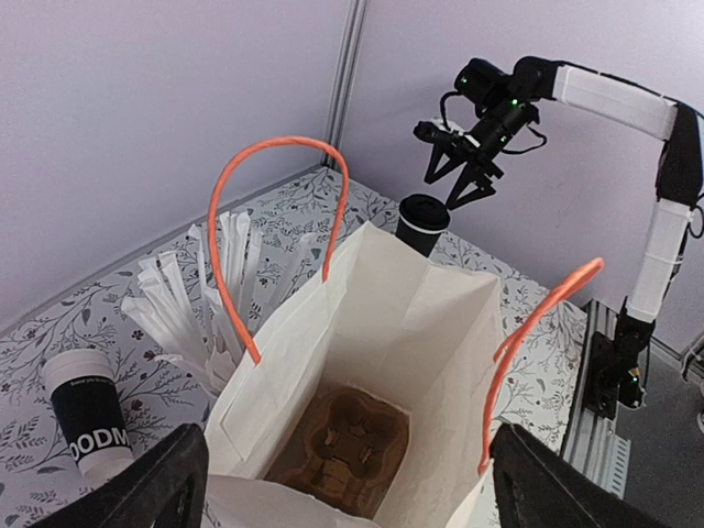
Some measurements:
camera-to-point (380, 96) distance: 81 cm.
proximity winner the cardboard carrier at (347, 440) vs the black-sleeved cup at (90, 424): The black-sleeved cup.
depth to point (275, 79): 66 cm.
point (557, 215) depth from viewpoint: 69 cm.
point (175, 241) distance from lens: 61 cm.
